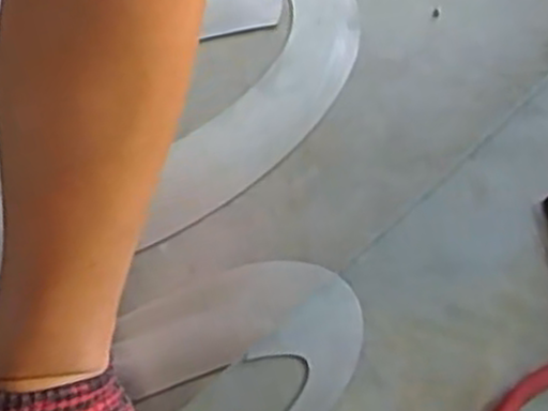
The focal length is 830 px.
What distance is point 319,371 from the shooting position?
1.642ft

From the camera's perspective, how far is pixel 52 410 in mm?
399

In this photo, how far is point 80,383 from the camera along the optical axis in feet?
1.335

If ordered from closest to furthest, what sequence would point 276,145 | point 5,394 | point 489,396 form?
point 5,394 < point 489,396 < point 276,145

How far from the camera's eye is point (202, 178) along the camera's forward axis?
1.795ft

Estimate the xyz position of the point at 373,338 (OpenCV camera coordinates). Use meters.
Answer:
(0.060, 0.080, 0.504)

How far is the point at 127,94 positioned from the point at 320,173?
0.229m

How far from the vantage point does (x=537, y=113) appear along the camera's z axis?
0.545 meters

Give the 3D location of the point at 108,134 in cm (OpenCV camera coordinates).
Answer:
(-6.8, -2.9, 33.4)

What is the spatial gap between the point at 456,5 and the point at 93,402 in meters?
0.357

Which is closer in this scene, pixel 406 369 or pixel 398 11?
pixel 406 369

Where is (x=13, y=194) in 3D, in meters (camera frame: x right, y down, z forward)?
(-0.119, -0.005, 0.373)

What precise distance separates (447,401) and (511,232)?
0.115 meters

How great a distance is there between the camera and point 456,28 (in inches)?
22.23

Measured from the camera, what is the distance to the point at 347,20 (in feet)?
1.843

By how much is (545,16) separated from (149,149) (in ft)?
1.132

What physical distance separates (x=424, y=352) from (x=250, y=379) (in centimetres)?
10.5

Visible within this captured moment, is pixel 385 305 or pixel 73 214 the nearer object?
pixel 73 214

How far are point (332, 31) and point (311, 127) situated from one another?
0.236 feet

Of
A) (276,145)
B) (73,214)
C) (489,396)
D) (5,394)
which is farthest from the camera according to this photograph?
(276,145)

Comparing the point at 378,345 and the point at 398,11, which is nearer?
the point at 378,345

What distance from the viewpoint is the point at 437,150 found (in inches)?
21.16

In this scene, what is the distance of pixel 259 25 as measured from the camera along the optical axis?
0.569 metres
